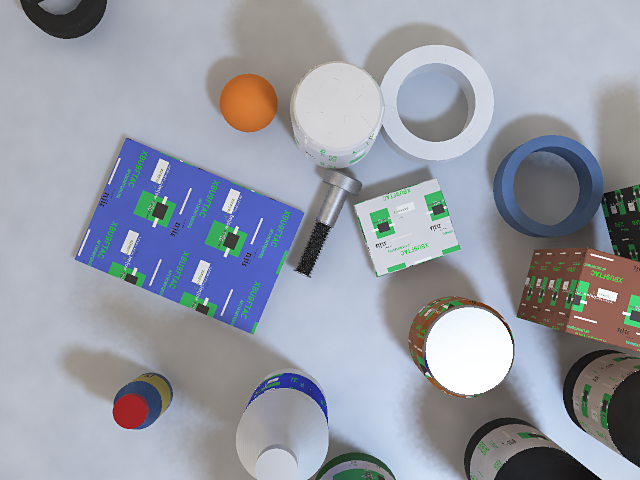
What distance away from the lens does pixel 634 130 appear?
1.014 m

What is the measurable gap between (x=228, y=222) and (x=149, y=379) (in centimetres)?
17.2

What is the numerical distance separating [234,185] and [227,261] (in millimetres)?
76

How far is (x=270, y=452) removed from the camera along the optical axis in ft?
2.324

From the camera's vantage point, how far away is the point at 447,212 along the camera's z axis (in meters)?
0.985

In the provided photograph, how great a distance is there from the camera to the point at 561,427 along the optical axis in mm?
1009

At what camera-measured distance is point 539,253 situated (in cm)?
98.3

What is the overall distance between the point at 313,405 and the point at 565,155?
372mm

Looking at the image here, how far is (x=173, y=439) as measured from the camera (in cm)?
100.9

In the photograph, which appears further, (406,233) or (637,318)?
(406,233)

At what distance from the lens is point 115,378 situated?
3.312ft

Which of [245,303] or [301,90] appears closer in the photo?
[301,90]

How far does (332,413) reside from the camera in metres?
1.009

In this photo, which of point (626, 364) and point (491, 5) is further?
point (491, 5)

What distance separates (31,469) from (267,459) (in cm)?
39.8

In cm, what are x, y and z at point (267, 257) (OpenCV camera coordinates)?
(-5.2, 1.7, 100.2)

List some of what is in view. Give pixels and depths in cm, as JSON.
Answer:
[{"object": "bottle", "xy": [142, 401], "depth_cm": 89.3}]

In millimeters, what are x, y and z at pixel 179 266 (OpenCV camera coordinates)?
(-140, 26, 1002)
